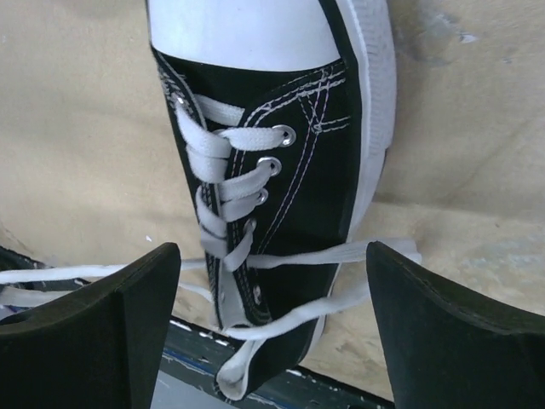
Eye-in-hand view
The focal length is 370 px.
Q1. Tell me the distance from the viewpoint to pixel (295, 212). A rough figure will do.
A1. roughly 14 cm

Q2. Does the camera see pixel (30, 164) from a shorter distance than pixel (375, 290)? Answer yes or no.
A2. no

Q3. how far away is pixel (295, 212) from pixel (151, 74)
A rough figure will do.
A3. roughly 11 cm

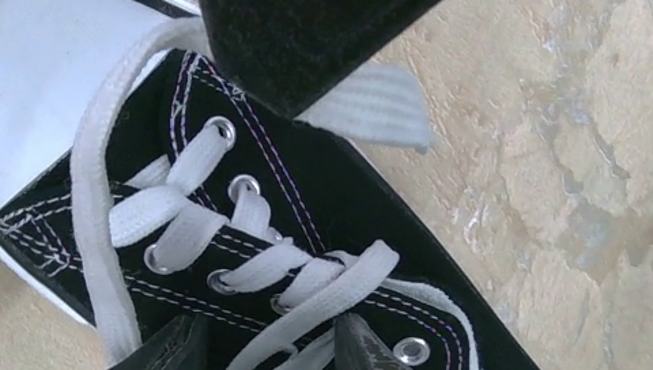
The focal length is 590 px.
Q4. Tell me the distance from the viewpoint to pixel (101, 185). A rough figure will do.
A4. roughly 13 cm

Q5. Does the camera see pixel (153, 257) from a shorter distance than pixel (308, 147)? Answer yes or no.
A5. yes

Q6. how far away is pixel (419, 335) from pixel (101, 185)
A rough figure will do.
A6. roughly 9 cm

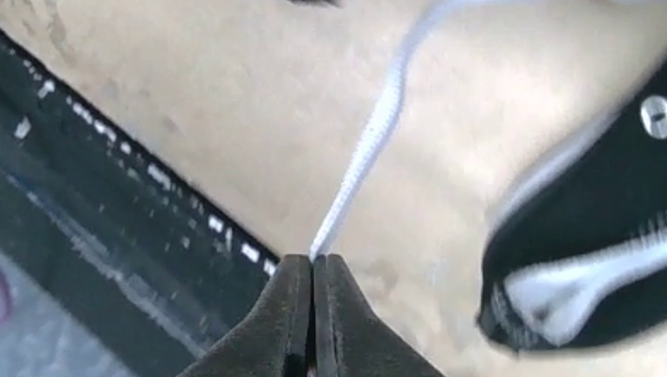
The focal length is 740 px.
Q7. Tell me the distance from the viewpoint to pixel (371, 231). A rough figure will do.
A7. roughly 30 cm

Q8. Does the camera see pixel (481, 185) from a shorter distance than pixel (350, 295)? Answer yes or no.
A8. no

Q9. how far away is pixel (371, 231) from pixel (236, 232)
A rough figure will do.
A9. roughly 7 cm

